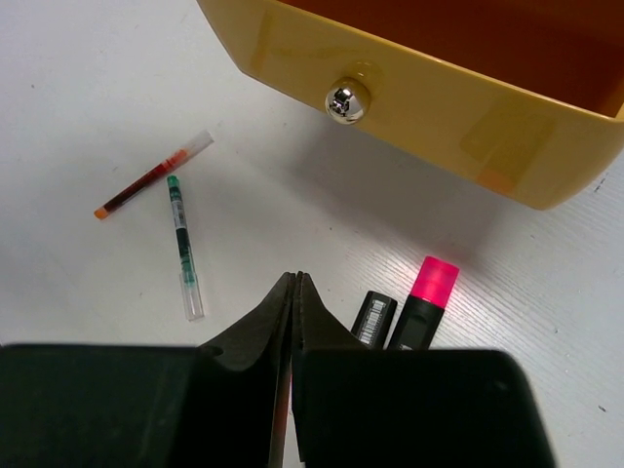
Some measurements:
[INFO] camera-to-pink-capped highlighter at column 421, row 307 distance: 27.1 cm
[INFO] sensor-to-yellow drawer at column 458, row 117 distance: 16.8 cm
[INFO] the spot at pixel column 426, row 339 vs the red pen at column 151, row 175 farther: The red pen at column 151, row 175
[INFO] depth to the spot at pixel column 399, row 285: 29.4 cm
[INFO] the spot at pixel column 401, row 324 camera range: 27.3 cm
[INFO] the spot at pixel column 407, row 302 depth value: 27.8 cm
